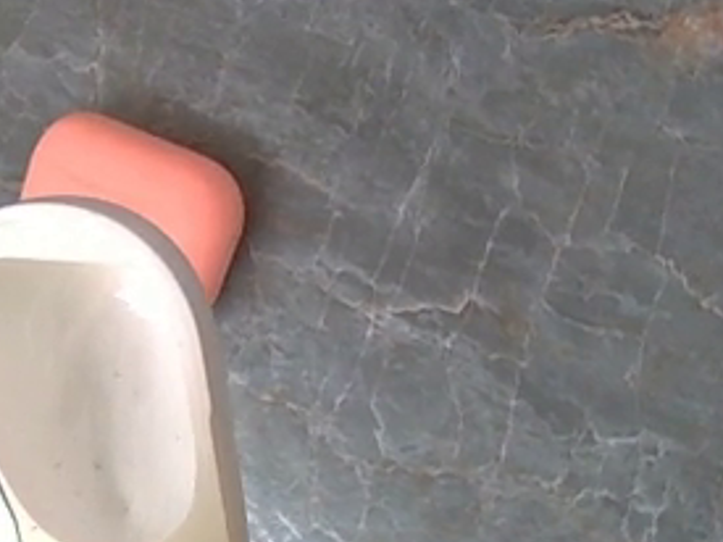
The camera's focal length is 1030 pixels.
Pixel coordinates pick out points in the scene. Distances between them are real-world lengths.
How far would I have to move to get from the point at (148,443) to the point at (190,361) in a straight line?
Answer: about 9 mm
Which is nearer to the camera, would you say: the point at (35,403) or the point at (219,153)?
Answer: the point at (35,403)
What's the distance to the point at (716,19) from the camera position?
Answer: about 213 mm
